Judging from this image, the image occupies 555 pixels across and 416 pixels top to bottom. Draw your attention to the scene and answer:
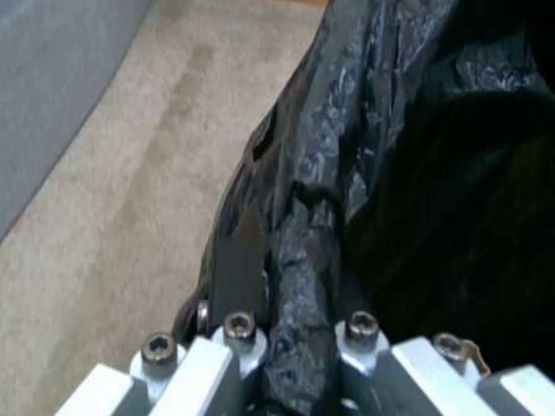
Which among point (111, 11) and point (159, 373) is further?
point (111, 11)

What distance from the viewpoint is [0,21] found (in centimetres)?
44.9

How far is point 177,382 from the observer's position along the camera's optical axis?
0.253 ft

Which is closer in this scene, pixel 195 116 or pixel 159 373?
pixel 159 373

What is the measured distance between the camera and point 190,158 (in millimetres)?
615

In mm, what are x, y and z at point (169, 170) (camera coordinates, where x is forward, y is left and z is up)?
(593, 161, 42)

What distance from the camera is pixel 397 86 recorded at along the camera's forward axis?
13.9cm

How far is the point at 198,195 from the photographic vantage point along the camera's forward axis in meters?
0.572

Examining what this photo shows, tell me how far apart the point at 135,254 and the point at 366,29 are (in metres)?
0.427

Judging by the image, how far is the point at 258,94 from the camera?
0.729 metres

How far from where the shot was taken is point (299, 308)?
0.097 m

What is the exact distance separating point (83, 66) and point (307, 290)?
63.0 centimetres

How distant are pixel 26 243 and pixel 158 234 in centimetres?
16.8

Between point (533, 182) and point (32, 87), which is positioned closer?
point (533, 182)

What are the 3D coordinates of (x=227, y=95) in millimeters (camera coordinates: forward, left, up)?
(720, 90, 150)

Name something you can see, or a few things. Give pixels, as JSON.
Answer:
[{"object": "crinkled black bag", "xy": [420, 142]}]

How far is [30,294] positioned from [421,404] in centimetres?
49.1

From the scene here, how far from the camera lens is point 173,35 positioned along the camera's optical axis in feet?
2.691
